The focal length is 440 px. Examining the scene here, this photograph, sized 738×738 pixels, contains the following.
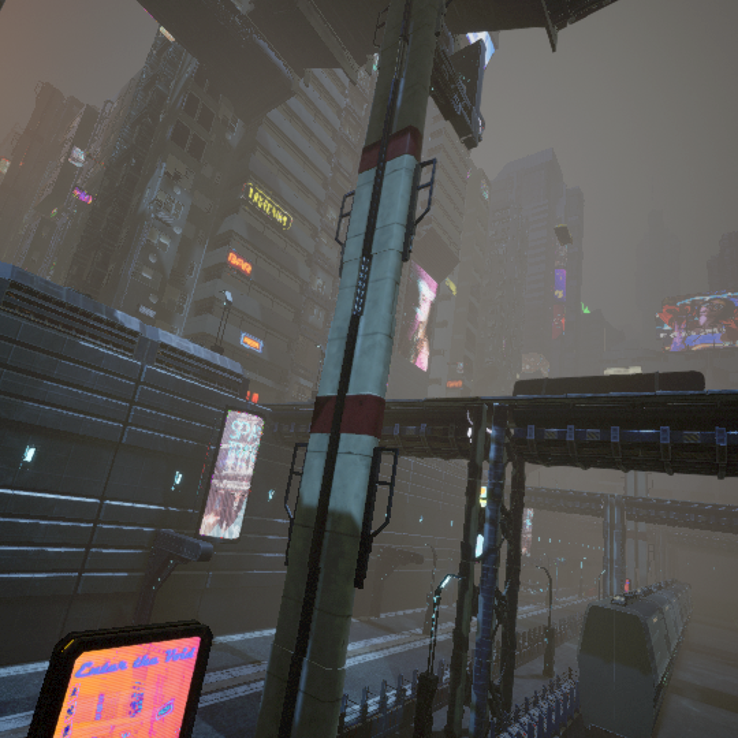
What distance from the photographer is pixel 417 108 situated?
1476 cm

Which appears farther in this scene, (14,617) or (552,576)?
(552,576)

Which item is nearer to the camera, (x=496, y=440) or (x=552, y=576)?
(x=496, y=440)

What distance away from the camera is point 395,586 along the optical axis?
3425 cm

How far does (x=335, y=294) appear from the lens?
46.9m

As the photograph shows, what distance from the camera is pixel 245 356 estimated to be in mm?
35986

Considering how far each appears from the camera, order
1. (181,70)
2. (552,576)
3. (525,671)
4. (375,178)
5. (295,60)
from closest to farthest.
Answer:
(375,178) < (525,671) < (295,60) < (181,70) < (552,576)

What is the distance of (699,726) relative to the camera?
23.7 metres

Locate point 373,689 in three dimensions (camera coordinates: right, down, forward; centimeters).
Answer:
(18, 1374, 1813)

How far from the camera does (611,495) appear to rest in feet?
134

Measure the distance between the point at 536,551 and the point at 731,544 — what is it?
35.4 m

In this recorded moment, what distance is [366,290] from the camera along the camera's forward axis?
14.0 m

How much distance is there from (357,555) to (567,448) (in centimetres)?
902

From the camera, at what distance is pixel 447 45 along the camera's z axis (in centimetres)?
2483

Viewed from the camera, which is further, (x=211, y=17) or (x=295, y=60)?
(x=295, y=60)

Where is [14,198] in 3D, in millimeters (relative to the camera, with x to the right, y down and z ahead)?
(-46752, -22279, 56813)

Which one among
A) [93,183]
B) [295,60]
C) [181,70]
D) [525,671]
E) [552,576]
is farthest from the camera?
[552,576]

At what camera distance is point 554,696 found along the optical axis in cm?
1917

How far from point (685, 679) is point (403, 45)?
44.6 m

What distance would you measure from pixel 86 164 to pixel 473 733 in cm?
5811

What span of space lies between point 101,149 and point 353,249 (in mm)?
45076

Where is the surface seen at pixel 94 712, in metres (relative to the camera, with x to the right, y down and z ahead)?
(-8.43, 10.58, 12.65)

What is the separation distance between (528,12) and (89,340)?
953 inches
